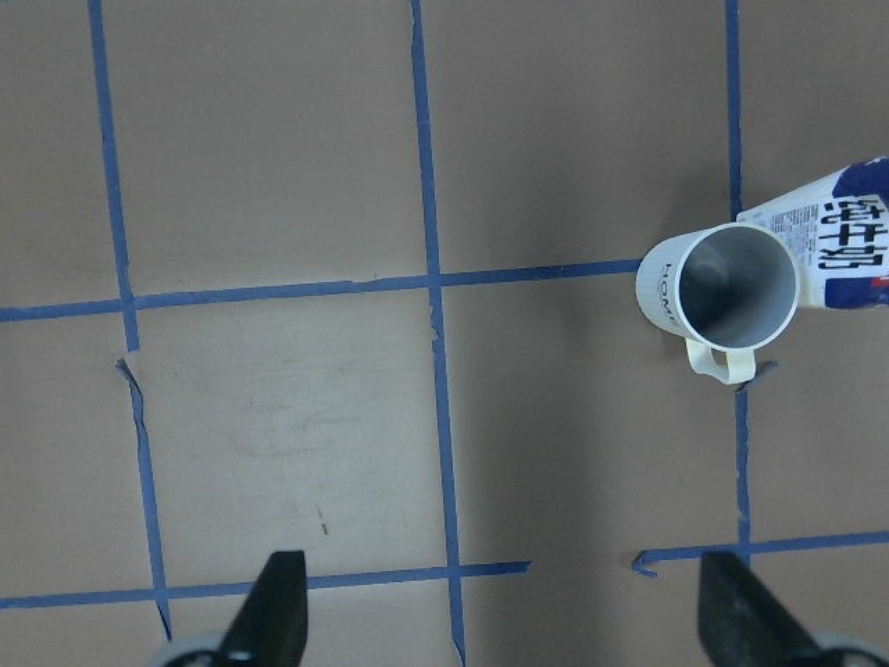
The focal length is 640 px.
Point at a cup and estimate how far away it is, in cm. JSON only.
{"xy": [720, 285], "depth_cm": 50.2}
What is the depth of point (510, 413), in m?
0.52
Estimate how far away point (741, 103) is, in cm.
49.6
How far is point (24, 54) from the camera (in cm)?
48.5
